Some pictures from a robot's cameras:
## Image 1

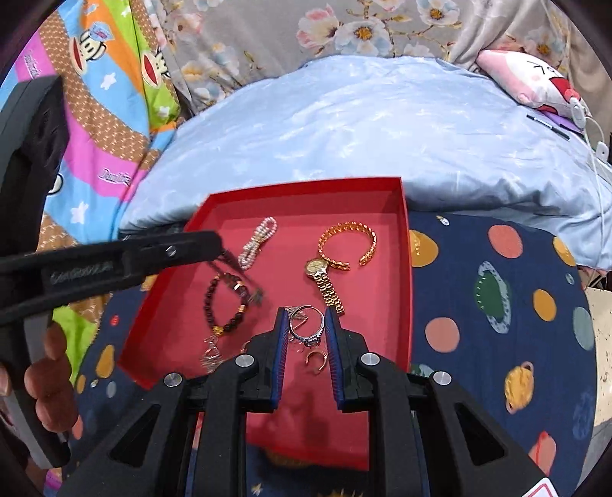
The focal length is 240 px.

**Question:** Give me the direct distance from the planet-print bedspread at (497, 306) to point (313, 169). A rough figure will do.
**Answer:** The real-world distance between the planet-print bedspread at (497, 306) and point (313, 169) is approximately 26 cm.

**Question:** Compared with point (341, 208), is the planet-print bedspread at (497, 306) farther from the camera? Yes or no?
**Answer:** no

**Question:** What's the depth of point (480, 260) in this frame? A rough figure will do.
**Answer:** The camera sees point (480, 260) at a depth of 19 cm.

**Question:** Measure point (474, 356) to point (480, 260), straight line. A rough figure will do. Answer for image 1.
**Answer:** The real-world distance between point (474, 356) and point (480, 260) is approximately 10 cm.

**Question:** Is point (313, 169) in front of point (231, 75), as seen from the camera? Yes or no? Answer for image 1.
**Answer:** yes

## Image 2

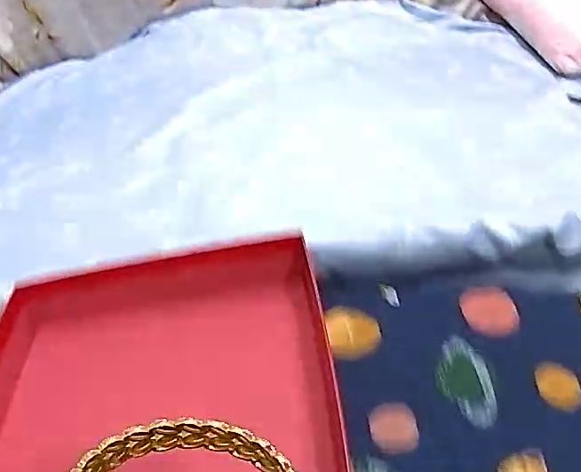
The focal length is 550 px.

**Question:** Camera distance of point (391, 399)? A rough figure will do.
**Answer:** The scene depth at point (391, 399) is 33 cm.

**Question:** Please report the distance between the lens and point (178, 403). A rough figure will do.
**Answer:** Seen from the camera, point (178, 403) lies at a depth of 35 cm.

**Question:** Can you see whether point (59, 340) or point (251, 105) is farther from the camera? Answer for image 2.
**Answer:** Between point (59, 340) and point (251, 105), the object deeper in the scene is point (251, 105).

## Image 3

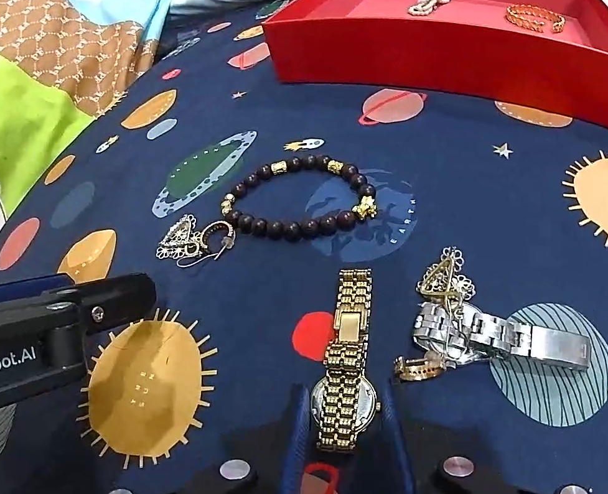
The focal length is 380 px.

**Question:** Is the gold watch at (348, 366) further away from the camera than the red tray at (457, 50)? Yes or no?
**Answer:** no

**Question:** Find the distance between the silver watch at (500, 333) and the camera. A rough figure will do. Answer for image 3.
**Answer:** From the lens, the silver watch at (500, 333) is about 11 cm away.

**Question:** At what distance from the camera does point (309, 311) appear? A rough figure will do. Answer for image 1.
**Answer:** Point (309, 311) is at a depth of 21 cm.

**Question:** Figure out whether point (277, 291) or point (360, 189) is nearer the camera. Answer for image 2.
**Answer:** Looking at point (360, 189) and point (277, 291), what sits nearer the lens is point (277, 291).

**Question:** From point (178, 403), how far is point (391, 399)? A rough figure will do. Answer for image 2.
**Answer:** The real-world distance between point (178, 403) and point (391, 399) is approximately 14 cm.

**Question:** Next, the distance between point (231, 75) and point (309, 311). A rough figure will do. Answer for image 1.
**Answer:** distance from point (231, 75) to point (309, 311) is roughly 108 cm

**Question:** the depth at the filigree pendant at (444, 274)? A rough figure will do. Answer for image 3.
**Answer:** From the look of it, the filigree pendant at (444, 274) is 14 cm from the camera.

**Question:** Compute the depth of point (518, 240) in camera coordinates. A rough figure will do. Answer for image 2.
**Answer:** The depth of point (518, 240) is 44 cm.

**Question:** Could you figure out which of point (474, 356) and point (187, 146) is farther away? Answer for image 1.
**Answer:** Between point (474, 356) and point (187, 146), the greater distance from the camera belongs to point (187, 146).

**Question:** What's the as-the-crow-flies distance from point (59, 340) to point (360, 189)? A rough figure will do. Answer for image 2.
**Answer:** Point (360, 189) lies at a distance from point (59, 340) of about 30 cm.

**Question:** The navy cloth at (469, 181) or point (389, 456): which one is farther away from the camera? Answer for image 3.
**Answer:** Comparing how far the navy cloth at (469, 181) and point (389, 456) are from the camera, the farther is the navy cloth at (469, 181).

